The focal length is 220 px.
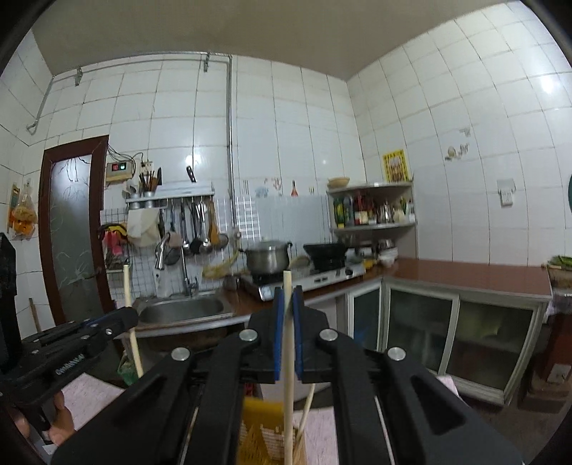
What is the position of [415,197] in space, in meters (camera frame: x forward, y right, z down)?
(1.593, 1.075, -0.308)

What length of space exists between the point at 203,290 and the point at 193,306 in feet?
0.867

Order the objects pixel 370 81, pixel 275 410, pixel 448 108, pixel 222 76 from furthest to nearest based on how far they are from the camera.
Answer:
pixel 370 81 > pixel 222 76 > pixel 448 108 > pixel 275 410

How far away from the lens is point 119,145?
3.621ft

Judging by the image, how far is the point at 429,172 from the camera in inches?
56.56

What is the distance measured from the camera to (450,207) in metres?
1.311

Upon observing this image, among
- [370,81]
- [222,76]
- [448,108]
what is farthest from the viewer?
[370,81]

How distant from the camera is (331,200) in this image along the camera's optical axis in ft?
6.128

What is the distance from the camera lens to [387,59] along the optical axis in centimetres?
145.5

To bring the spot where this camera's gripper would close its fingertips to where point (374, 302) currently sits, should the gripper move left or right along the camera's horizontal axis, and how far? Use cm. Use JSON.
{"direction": "right", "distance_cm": 56.5}

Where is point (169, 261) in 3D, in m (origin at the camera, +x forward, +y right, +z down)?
(1.245, -0.735, 0.168)

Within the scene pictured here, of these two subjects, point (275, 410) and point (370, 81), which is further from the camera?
point (370, 81)

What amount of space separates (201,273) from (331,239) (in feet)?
3.626

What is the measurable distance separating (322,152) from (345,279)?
1153 millimetres

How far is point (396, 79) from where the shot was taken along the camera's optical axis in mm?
1463

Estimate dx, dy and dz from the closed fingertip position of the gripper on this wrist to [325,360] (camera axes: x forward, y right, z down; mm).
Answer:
(-58, 13, 9)

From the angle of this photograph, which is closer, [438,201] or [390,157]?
[438,201]

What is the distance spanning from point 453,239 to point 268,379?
177.5 centimetres

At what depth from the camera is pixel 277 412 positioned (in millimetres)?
213

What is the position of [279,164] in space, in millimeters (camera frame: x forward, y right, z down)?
(1650, -58, -548)

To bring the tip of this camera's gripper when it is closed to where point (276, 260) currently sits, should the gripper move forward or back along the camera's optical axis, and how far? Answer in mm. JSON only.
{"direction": "forward", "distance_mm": 1063}

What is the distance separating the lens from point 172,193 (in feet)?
3.985

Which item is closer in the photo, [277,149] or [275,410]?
[275,410]

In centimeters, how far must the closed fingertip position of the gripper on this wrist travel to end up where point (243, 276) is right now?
123.8

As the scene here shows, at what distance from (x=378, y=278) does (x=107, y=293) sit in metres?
1.815

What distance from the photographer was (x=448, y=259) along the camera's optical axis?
53.49 inches

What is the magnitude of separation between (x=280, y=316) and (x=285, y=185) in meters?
1.638
